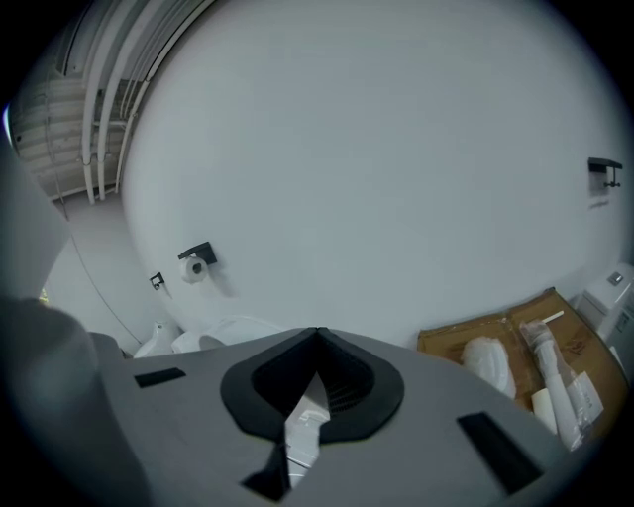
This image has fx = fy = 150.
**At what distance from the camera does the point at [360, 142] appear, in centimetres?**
approx. 27.2 centimetres

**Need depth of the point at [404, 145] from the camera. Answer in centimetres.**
approx. 24.4 centimetres

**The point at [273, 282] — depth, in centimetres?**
approx. 49.8 centimetres

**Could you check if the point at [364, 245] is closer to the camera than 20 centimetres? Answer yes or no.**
no

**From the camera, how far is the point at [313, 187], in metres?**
approx. 0.342 metres

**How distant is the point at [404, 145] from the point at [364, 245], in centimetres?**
approx. 24.2 centimetres

